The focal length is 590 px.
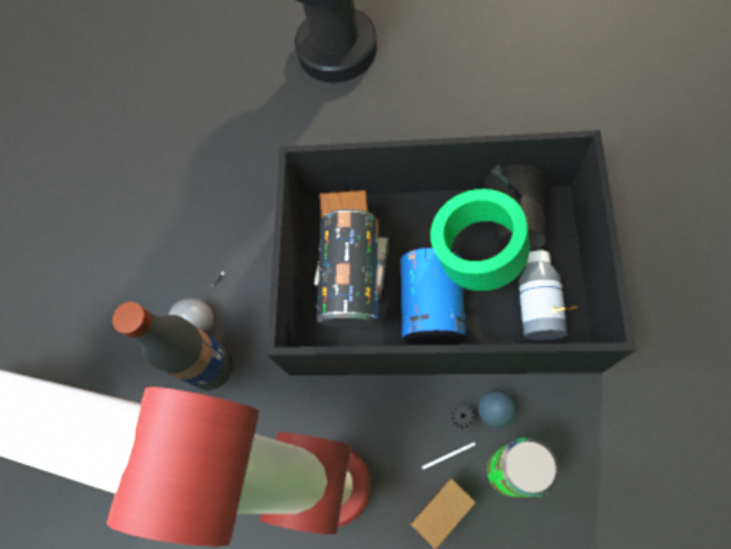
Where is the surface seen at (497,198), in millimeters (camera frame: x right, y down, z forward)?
(146, -84, 654)

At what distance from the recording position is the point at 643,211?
0.78m

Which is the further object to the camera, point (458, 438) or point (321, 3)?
point (321, 3)

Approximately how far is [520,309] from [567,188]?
0.604ft

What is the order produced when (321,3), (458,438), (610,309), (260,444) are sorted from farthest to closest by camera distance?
(321,3) > (458,438) > (610,309) > (260,444)

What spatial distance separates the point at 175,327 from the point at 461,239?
38.4cm

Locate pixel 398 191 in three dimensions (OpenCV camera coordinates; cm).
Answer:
(4.5, -11.5, 81.3)

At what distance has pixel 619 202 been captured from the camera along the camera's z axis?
78.7cm

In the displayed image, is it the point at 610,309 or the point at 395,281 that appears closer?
the point at 610,309

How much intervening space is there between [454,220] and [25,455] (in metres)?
0.48

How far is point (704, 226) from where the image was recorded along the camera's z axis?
0.77 m

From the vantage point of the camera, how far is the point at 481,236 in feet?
2.57

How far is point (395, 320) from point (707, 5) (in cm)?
66.7

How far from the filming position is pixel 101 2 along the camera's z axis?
39.29 inches

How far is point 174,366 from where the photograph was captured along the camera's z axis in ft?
2.02

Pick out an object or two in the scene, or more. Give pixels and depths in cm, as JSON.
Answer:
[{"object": "bottle", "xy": [175, 346], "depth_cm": 60.1}, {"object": "ball", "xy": [497, 408], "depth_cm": 66.8}, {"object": "box", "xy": [442, 513], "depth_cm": 61.4}]

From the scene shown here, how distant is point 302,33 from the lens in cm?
88.9

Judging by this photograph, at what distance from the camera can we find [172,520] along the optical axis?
0.30 meters
